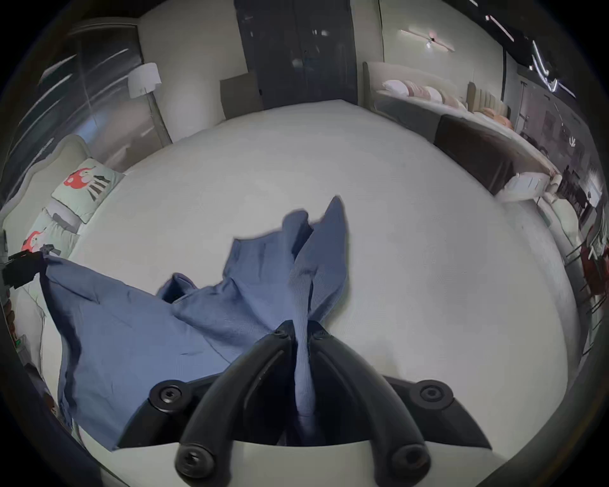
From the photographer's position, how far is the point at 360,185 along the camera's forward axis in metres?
0.274

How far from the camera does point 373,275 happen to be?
0.177m

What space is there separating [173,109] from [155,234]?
266.3 cm

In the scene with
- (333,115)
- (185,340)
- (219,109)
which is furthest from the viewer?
(219,109)

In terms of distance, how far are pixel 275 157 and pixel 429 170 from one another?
33.6 cm

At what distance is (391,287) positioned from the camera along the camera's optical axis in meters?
0.167

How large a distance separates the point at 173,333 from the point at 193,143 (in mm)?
872

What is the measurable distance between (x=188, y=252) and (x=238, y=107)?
5.608 ft

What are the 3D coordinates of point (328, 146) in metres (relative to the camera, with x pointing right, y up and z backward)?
(0.057, 0.234, -0.386)

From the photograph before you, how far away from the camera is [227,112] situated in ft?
4.212

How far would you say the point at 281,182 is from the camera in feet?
0.977

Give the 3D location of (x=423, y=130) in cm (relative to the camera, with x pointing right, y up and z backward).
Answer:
(107.2, 102.9, -117.0)

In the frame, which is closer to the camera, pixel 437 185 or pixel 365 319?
pixel 365 319

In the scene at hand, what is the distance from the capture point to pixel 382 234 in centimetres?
20.8

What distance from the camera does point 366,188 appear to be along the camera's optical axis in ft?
0.875

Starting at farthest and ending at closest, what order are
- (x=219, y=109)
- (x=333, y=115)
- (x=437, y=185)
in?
(x=219, y=109)
(x=333, y=115)
(x=437, y=185)

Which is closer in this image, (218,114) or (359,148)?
(359,148)

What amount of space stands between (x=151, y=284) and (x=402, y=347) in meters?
0.316

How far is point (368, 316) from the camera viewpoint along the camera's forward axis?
153 millimetres

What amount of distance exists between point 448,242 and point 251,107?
1.805 metres

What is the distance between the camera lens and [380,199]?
24.8 centimetres

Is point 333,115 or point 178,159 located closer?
point 178,159

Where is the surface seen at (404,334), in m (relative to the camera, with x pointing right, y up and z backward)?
(0.093, -0.084, -0.138)
